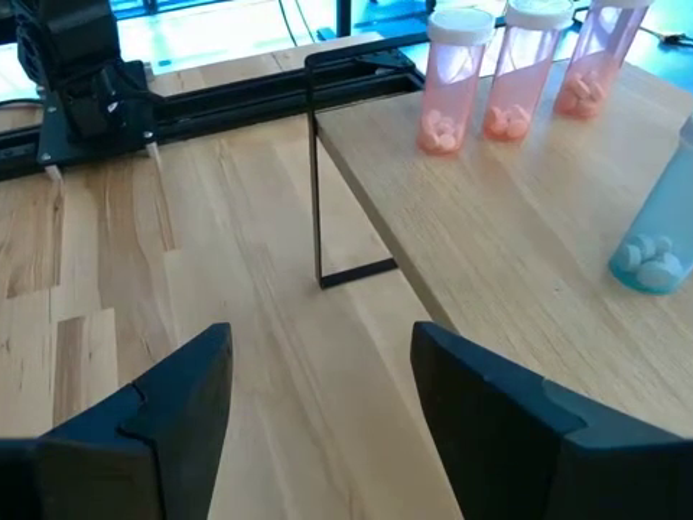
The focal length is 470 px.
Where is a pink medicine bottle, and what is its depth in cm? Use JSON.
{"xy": [582, 84], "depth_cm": 23.7}
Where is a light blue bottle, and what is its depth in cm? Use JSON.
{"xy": [687, 214], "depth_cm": 14.4}
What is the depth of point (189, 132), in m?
0.531
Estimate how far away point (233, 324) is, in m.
0.352
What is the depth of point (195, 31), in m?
3.002
